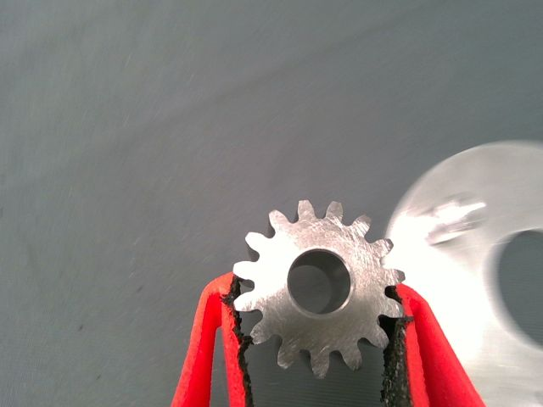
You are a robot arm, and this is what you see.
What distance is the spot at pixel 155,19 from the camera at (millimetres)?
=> I'd estimate 185 mm.
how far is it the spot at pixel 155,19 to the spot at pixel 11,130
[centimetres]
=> Roughly 9.6 cm.
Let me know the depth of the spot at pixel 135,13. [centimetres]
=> Looks like 18.7 cm.
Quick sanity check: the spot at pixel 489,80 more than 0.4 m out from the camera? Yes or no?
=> no
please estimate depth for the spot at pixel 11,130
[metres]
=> The camera is 0.162 m from the spot at pixel 11,130.
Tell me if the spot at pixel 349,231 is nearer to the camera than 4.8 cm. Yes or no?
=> no
